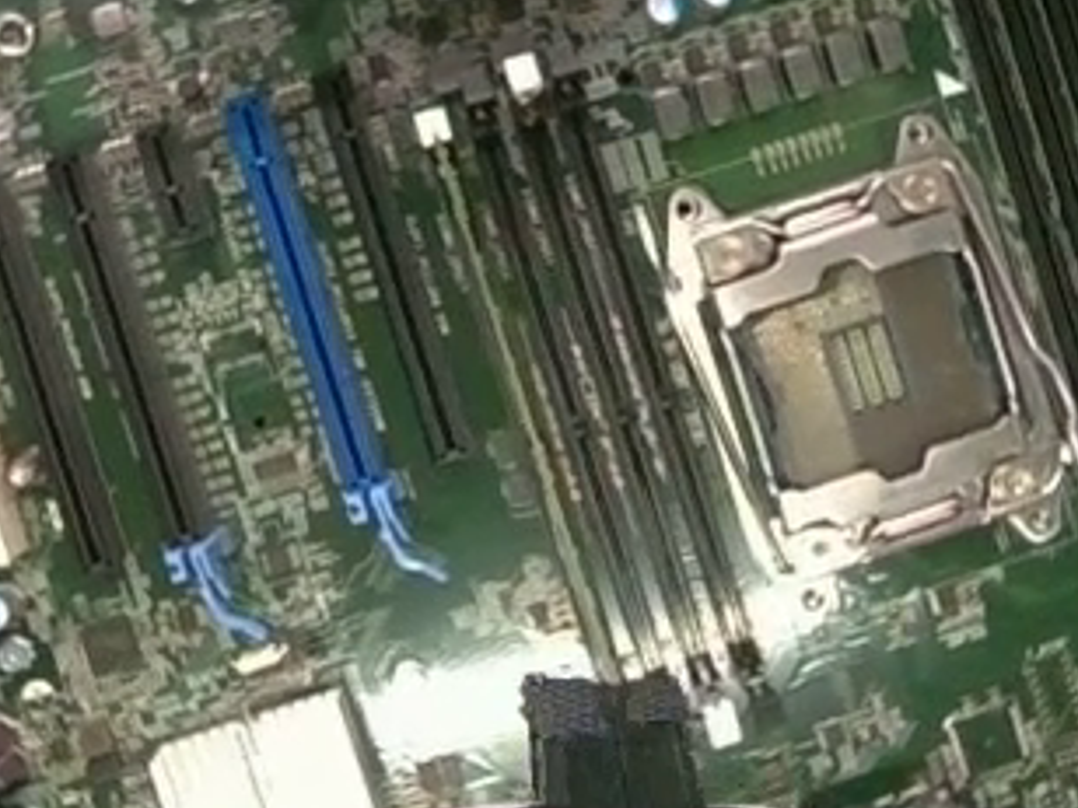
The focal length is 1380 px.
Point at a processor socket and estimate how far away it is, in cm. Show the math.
Pixel: (848, 316)
Edges: (819, 190), (926, 538)
Span in pixels = √((926 - 819)² + (538 - 190)²) = 364 px
Physical span ≈ 8.4 cm
Distance from the camera = focal length × physical span / span in pixels = 1380 × 8.4 / 364 = 31.8 cm
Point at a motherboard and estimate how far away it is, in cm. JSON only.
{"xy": [383, 299], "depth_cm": 30.7}
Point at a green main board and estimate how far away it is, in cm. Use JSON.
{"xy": [999, 683], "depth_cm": 32.2}
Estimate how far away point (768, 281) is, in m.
0.311
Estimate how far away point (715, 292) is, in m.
0.312
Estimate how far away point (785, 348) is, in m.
0.317
